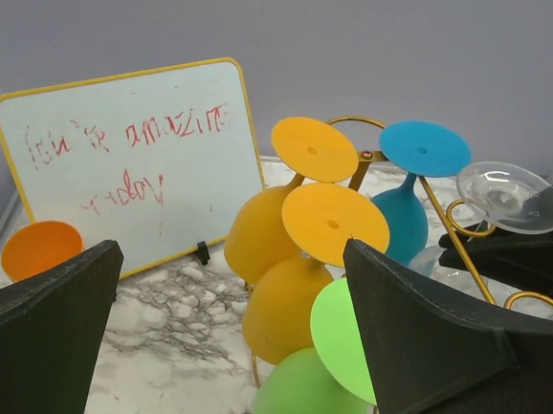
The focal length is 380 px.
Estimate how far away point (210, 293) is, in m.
0.578
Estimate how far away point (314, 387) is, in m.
0.246
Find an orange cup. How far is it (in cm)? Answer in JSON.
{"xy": [41, 246], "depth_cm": 44.1}
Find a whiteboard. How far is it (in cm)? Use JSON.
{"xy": [143, 158], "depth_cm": 54.1}
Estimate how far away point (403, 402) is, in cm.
9.5
